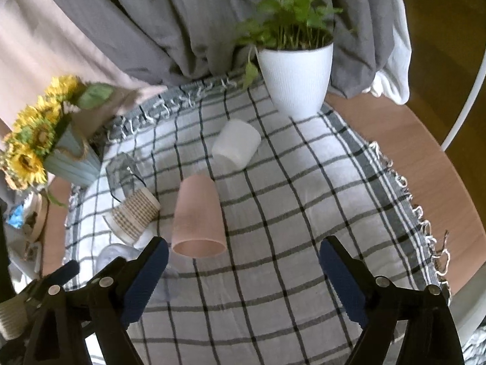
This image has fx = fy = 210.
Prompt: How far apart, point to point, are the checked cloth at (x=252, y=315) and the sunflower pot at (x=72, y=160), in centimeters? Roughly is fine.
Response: Looks like 48 cm.

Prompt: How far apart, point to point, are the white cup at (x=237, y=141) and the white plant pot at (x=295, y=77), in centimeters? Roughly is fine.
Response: Looks like 14 cm.

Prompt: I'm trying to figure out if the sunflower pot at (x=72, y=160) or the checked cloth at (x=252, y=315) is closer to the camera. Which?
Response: the checked cloth

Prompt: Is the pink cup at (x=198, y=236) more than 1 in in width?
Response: Yep.

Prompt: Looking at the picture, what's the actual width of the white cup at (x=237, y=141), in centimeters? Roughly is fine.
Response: Roughly 6 cm.

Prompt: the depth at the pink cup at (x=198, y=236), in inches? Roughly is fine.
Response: Looks like 9 in.

